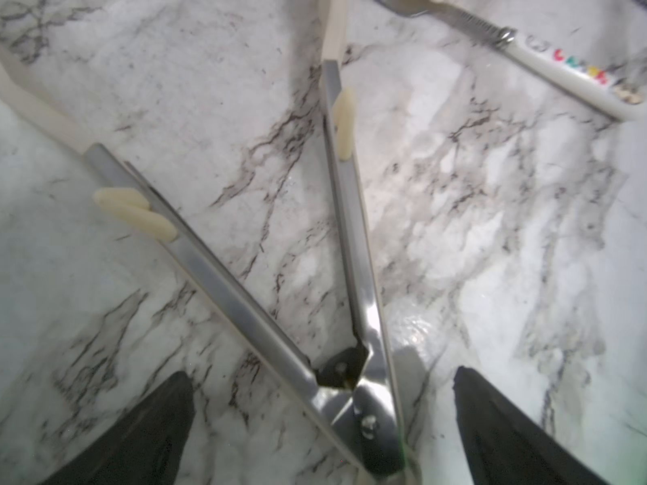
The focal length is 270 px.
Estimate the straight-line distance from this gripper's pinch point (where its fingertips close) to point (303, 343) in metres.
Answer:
0.017

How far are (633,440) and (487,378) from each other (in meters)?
0.069

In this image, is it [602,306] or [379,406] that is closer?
[379,406]

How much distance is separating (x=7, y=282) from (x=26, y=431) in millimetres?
46

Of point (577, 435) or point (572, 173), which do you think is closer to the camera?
point (577, 435)

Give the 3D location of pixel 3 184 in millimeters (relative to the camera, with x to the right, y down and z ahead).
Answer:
(-117, -20, 99)

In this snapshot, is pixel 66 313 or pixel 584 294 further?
pixel 584 294

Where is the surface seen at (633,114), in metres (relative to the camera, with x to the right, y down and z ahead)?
(0.167, -0.064, 0.144)

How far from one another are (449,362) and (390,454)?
1.77 inches

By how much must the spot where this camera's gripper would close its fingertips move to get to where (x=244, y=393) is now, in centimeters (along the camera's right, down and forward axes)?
(-2.9, 0.2, 0.3)

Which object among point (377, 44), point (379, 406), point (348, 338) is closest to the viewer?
point (379, 406)

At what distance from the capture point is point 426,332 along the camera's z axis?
11.3 centimetres

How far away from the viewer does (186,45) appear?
0.118 m

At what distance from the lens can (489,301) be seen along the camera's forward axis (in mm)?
119

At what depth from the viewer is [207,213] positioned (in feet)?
0.353

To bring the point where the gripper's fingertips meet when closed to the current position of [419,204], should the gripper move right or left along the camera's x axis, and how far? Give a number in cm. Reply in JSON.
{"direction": "right", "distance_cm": 4.3}

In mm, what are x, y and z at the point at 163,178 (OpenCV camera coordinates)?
(-64, -24, 108)

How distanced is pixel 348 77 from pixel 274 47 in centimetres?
3.6

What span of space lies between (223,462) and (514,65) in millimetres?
217

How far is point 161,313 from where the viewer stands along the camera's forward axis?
0.326 ft

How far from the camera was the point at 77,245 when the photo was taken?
0.326 feet

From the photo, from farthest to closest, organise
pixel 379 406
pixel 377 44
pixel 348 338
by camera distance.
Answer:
pixel 377 44 > pixel 348 338 > pixel 379 406

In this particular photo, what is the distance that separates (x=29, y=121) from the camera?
0.337 feet

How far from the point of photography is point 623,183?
0.466ft

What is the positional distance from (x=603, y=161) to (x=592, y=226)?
37 millimetres

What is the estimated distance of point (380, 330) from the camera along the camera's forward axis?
91 mm

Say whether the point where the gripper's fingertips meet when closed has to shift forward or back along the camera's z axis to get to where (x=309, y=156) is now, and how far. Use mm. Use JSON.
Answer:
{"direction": "forward", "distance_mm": 22}
